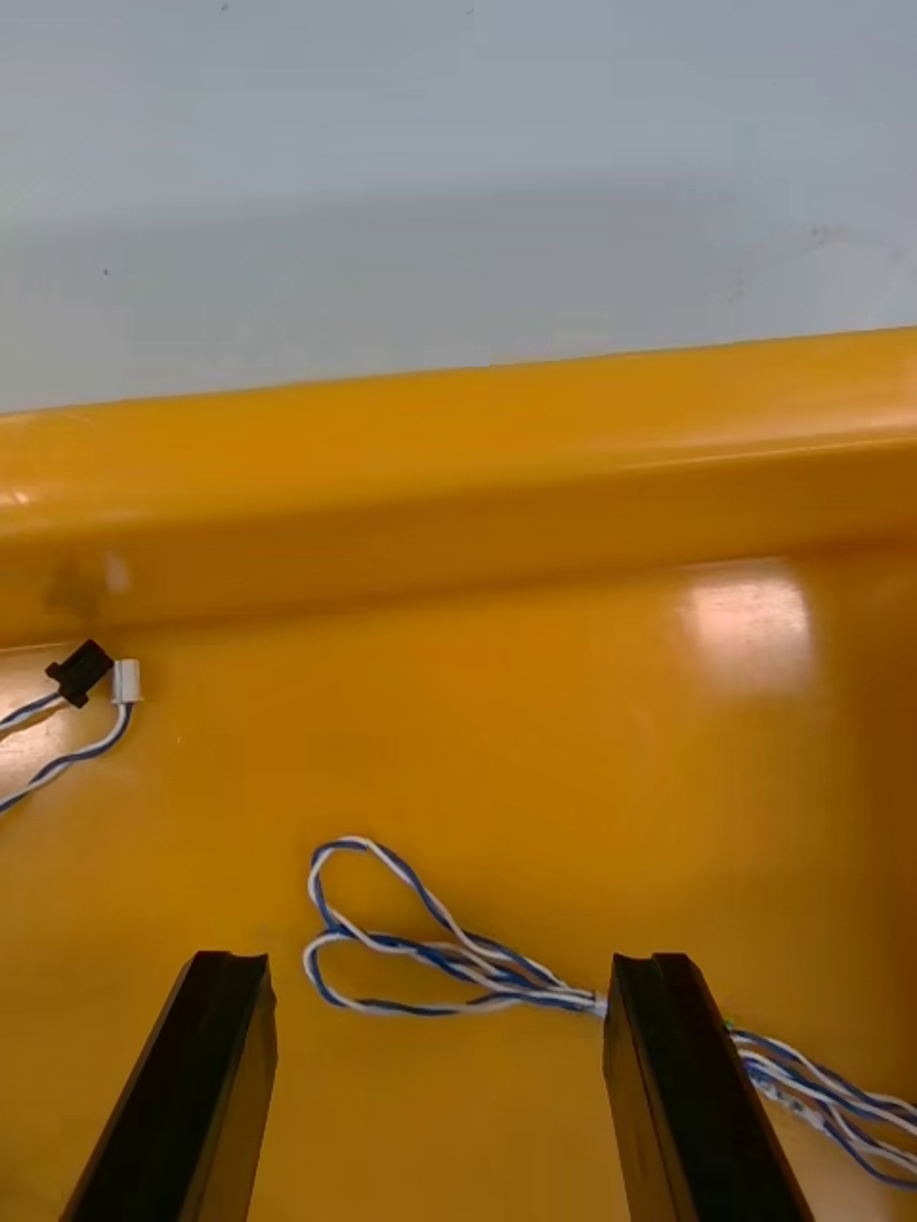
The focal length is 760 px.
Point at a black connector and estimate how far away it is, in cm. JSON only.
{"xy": [79, 674], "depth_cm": 13.9}
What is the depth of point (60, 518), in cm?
8.5
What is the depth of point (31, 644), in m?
0.143
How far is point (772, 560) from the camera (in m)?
0.157
